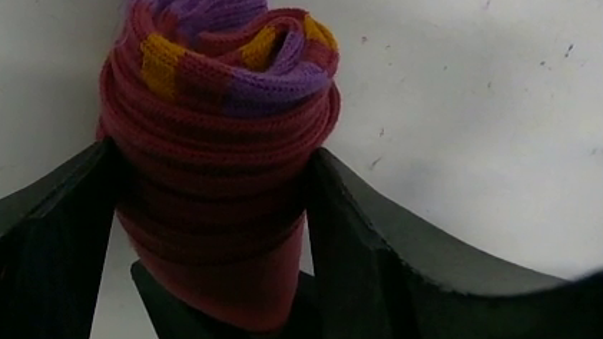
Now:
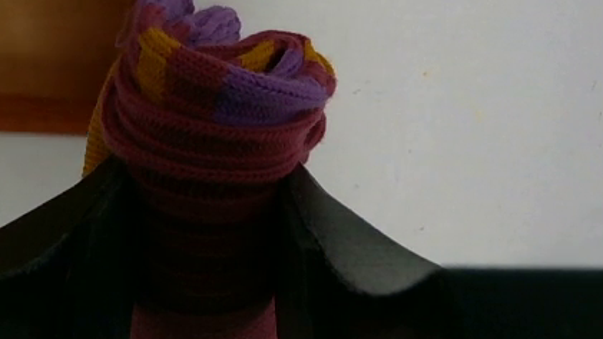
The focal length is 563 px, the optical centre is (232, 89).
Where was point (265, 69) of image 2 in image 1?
moved
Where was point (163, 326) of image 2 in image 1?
moved
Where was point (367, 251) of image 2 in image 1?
on the gripper
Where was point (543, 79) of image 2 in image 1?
out of view
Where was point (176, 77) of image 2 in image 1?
moved
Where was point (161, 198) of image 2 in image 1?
moved
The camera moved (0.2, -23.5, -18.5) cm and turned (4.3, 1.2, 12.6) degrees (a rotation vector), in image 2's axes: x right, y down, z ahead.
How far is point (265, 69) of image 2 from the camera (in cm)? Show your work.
In image 1: it moved, so can't triangulate
Depth ≈ 12.6 cm
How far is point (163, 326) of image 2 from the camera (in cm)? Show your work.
In image 1: it moved, so can't triangulate
Depth ≈ 12.5 cm
